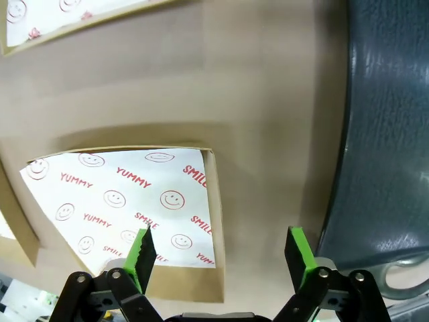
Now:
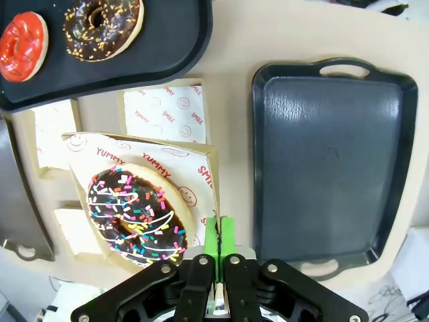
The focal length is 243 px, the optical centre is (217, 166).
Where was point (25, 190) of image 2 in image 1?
out of view
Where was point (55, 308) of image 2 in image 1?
[3, 308]
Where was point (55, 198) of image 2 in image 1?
out of view
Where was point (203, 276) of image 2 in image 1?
on the gripper
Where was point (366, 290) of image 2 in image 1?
hidden
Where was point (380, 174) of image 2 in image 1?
out of view
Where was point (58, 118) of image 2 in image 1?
out of view
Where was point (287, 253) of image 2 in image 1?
[371, 251]
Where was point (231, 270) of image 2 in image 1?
on the gripper
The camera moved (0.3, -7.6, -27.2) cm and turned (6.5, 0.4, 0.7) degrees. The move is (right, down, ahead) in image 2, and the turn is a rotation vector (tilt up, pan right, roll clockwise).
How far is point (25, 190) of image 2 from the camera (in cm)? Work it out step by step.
Same point in image 1: out of view, so can't triangulate
Estimated depth ~ 42.9 cm
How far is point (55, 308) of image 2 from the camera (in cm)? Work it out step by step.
Same point in image 1: (3, 308)
Lens distortion: too large to triangulate
Estimated depth ~ 58.5 cm
